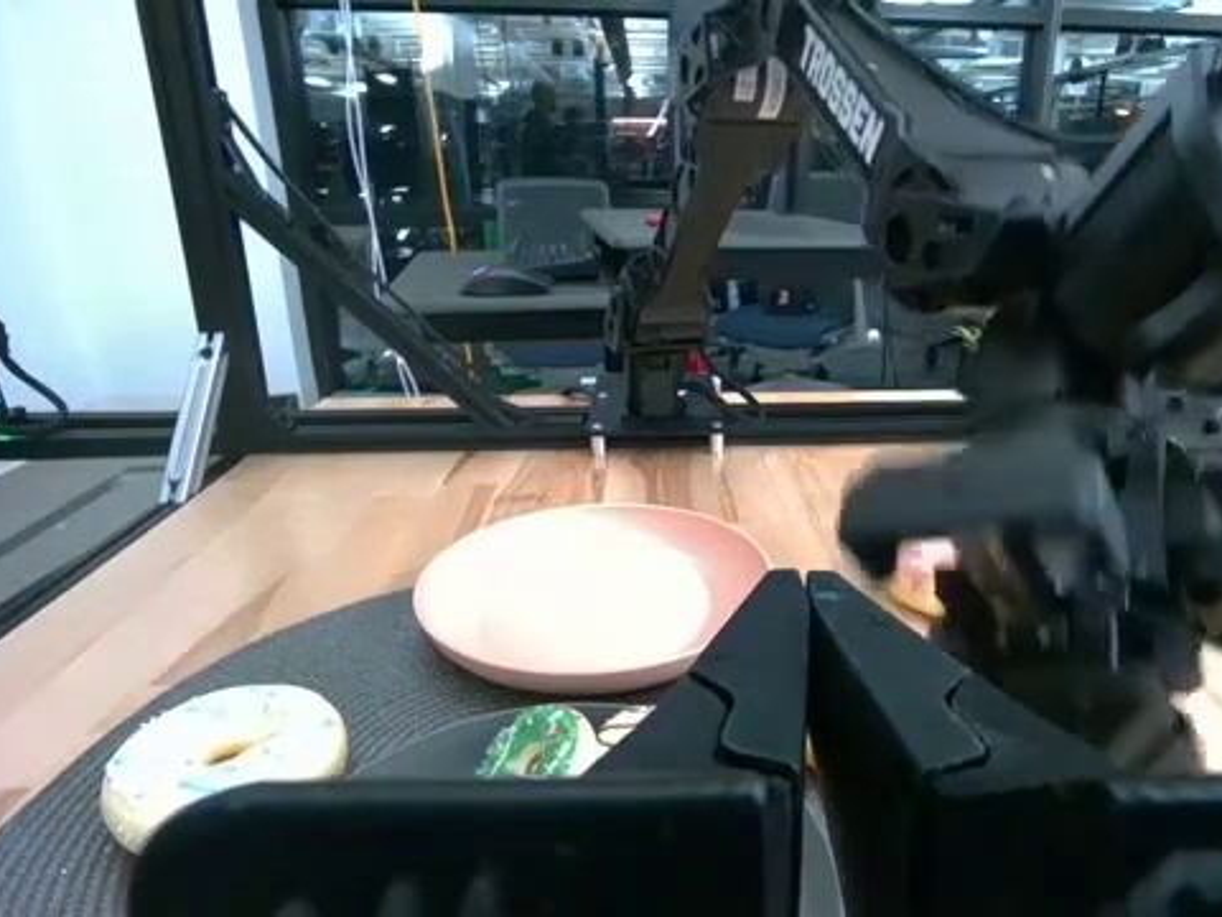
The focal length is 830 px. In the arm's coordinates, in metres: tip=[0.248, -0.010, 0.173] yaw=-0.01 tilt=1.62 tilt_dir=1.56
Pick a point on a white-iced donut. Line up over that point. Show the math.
White-iced donut: at (255, 734)
Going straight down, the gripper lands: below the picture
Error right in the picture ≈ -0.202 m
Error up in the picture ≈ 0.183 m
Picture right, in the arm's axes = (cos(yaw), sin(yaw)) = (cos(-0.01), sin(-0.01)) = (1.000, -0.010)
Picture up, in the arm's axes = (-sin(yaw), cos(yaw)) = (0.010, 1.000)
Move = error right · picture right + error up · picture up = -0.202 · (1.000, -0.010) + 0.183 · (0.010, 1.000) = (-0.200, 0.185) m
New position = tip + move = (0.248, -0.010) + (-0.200, 0.185) = (0.048, 0.175) m
Distance to move = √((-0.200)² + 0.185²) = 0.272 m
Lined up to begin with (within 0.02 m)? 0.272 ≥ 0.02, so no
